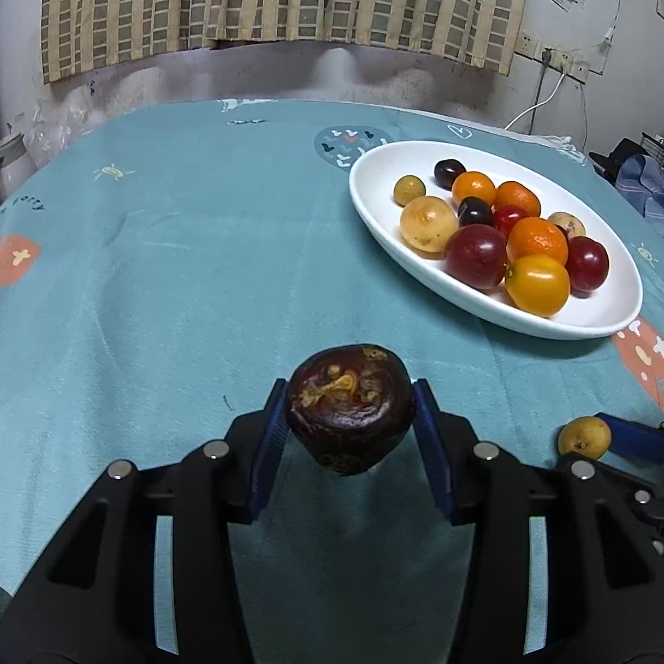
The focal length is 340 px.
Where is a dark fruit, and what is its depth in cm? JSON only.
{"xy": [350, 408], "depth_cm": 10.1}
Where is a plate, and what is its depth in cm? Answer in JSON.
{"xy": [383, 173], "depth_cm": 26.7}
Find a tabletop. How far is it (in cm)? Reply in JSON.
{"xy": [159, 255], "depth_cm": 19.0}
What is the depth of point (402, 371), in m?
0.115
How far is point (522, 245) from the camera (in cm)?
19.8
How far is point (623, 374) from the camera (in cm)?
16.7
